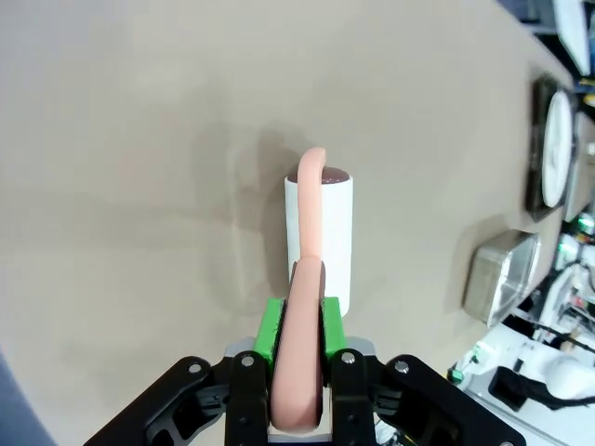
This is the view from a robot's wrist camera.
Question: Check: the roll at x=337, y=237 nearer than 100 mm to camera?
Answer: No.

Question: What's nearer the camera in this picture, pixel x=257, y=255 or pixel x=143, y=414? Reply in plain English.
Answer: Closer: pixel x=143, y=414

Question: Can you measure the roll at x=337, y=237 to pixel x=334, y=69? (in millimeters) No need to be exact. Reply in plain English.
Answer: Straight line: 125 mm.

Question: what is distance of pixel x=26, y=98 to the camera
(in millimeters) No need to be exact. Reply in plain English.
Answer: Pixel x=26, y=98 sits about 126 mm away.

